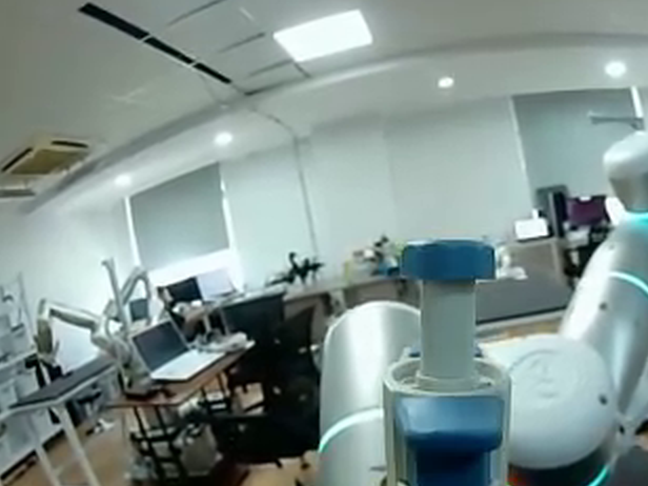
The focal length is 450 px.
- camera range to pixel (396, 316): 0.326 m
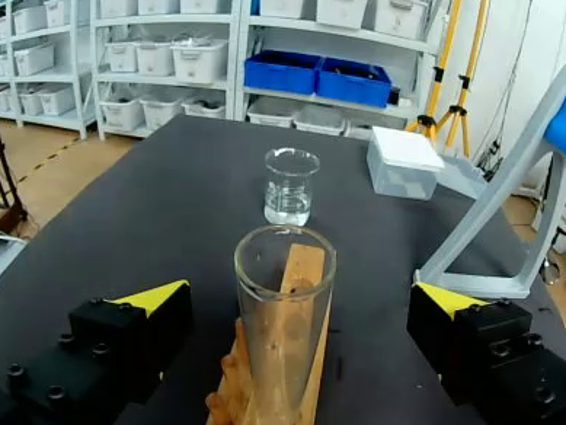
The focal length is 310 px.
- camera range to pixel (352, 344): 0.260 m
